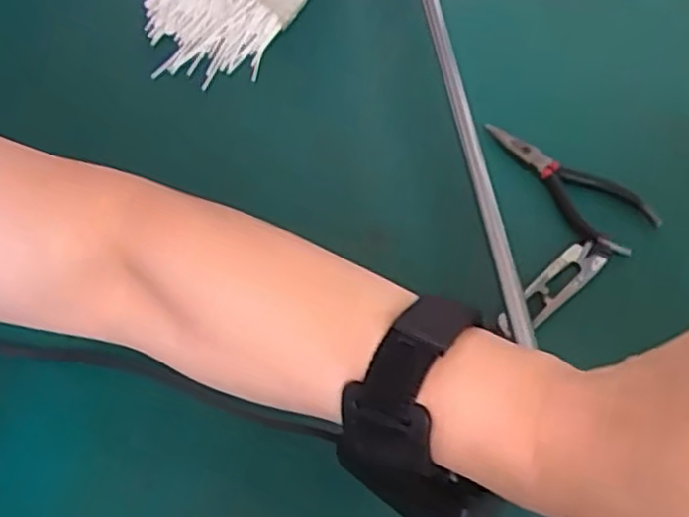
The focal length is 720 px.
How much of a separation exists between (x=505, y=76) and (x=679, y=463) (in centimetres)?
52.6

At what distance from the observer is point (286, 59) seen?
53.4cm

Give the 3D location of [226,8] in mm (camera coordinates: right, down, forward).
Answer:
(-91, -191, 547)

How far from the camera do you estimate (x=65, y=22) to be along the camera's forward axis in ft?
1.846

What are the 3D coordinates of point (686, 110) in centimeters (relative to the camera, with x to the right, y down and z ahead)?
(29.7, -12.8, 62.2)

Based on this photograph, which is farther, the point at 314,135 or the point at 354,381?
the point at 314,135

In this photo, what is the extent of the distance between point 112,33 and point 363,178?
0.228 meters

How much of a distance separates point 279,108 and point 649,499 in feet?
1.265

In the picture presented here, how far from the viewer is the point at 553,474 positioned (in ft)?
0.739

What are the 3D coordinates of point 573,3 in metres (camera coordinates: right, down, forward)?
(0.202, -0.225, 0.632)

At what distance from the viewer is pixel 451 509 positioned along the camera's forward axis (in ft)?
0.920

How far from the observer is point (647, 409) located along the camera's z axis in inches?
8.25

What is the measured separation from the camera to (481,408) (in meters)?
0.239

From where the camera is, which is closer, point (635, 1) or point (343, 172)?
point (343, 172)

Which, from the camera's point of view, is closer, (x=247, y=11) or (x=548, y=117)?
(x=247, y=11)

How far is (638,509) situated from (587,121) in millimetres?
517

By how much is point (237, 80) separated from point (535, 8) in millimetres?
292

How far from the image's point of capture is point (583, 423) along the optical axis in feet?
0.729

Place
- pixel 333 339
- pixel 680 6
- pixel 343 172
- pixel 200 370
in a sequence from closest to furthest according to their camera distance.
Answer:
1. pixel 333 339
2. pixel 200 370
3. pixel 343 172
4. pixel 680 6

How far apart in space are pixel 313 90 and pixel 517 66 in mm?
236

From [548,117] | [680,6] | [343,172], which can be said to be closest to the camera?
[343,172]

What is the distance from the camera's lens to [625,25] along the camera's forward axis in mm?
623

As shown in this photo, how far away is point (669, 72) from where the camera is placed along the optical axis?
620mm
